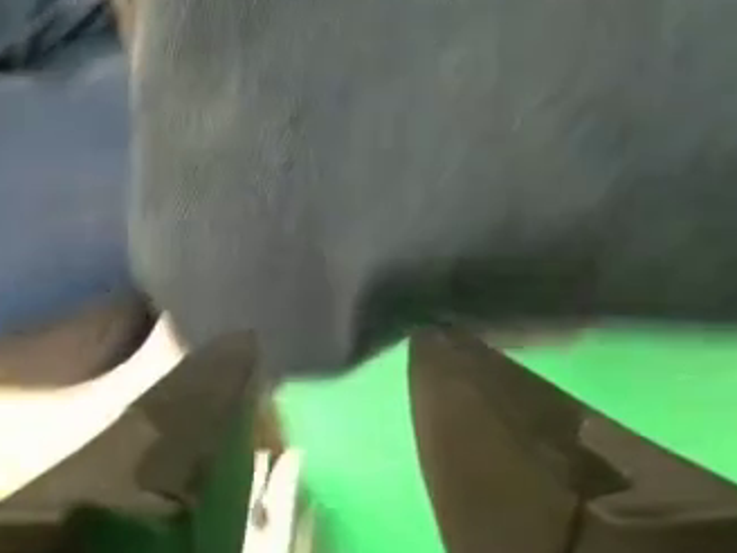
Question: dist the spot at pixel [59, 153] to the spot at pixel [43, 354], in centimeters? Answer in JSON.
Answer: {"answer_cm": 22.2}

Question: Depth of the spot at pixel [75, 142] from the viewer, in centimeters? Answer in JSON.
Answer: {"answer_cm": 49.5}

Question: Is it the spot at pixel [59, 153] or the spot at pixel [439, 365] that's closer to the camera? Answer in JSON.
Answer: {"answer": "spot at pixel [439, 365]"}

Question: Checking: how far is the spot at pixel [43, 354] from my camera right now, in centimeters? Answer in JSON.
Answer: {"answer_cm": 63.3}

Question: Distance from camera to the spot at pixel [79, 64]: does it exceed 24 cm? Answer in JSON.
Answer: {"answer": true}

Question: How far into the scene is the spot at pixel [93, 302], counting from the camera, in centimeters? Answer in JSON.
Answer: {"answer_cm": 57.6}

